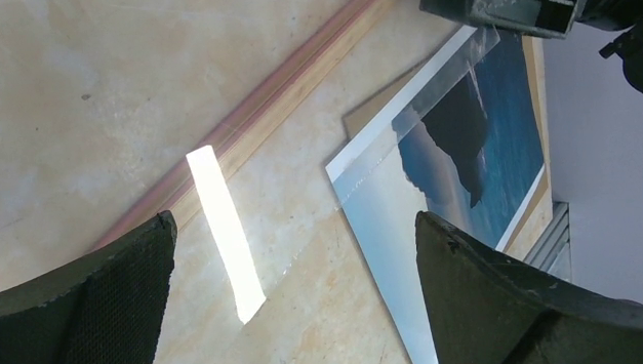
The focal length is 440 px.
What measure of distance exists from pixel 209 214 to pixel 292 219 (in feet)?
0.23

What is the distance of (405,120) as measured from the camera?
0.41 m

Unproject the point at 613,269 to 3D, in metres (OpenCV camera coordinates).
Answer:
(0.513, 0.153, 0.809)

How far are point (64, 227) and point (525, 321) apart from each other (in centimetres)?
20.5

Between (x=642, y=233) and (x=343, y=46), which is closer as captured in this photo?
(x=343, y=46)

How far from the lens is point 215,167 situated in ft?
0.85

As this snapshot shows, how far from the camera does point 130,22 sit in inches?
8.71

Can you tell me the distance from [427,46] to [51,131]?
1.129ft

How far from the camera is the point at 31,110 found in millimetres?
193

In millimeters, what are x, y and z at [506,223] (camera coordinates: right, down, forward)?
(244, 54, 604)

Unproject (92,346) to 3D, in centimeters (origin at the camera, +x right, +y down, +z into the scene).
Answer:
(-4.5, 3.2, 8.6)

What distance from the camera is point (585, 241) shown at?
821 millimetres

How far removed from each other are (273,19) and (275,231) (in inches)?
5.65

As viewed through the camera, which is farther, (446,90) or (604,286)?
(604,286)

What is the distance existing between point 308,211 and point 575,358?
0.27 metres

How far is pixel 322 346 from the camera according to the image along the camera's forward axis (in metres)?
0.36

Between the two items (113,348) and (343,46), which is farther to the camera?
(343,46)

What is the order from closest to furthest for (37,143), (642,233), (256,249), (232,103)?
(37,143)
(232,103)
(256,249)
(642,233)

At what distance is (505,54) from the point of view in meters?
0.56

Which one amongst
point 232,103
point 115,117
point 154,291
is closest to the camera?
point 154,291

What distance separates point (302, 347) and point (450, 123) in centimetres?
27.2

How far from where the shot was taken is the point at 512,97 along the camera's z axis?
0.58 metres

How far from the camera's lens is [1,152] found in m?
0.19
